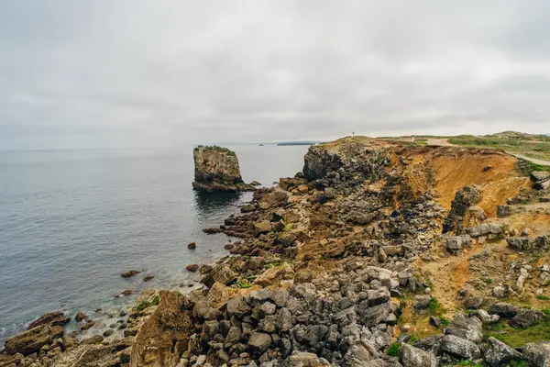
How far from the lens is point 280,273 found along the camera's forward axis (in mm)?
29422

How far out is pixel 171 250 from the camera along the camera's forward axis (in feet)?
151

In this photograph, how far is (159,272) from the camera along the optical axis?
128ft

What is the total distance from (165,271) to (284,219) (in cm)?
2099

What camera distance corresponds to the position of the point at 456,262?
20359 mm

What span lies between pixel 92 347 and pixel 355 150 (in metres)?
57.0

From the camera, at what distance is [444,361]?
11727mm

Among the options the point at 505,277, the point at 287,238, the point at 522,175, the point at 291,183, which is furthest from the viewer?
the point at 291,183

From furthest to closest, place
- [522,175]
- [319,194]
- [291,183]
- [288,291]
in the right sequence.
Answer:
[291,183] → [319,194] → [522,175] → [288,291]

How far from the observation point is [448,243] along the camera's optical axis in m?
22.0

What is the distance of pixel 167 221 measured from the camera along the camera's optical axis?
61219mm

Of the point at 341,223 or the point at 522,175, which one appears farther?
the point at 341,223

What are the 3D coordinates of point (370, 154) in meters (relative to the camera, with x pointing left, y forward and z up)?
(-19.41, 61.31, 5.85)

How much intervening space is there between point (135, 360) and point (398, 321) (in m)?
16.6

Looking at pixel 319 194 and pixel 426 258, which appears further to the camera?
pixel 319 194

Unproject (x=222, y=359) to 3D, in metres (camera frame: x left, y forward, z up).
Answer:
(3.20, 18.36, -10.65)

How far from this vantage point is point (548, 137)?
216 feet

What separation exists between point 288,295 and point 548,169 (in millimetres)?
28181

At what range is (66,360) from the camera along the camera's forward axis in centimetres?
2400

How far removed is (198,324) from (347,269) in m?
13.3

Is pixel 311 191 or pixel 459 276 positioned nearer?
pixel 459 276

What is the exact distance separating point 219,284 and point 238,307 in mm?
5842

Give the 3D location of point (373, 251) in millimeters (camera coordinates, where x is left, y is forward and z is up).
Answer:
(-9838, 30203, -6818)
